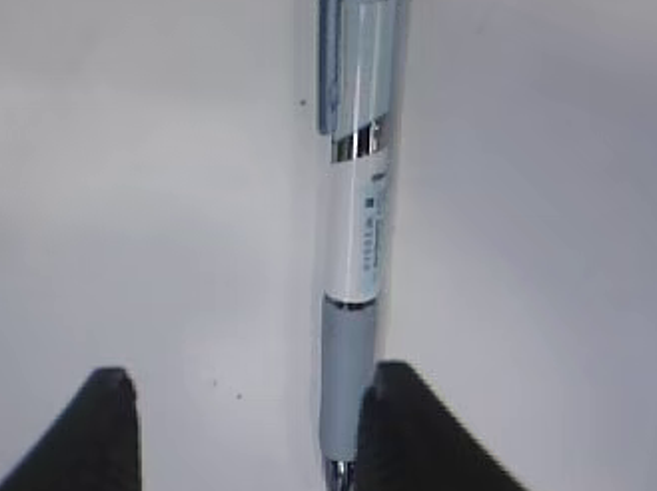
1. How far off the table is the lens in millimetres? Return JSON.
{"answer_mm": 198}
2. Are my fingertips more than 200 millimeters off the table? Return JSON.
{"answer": false}
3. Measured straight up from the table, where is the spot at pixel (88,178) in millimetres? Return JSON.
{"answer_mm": 0}
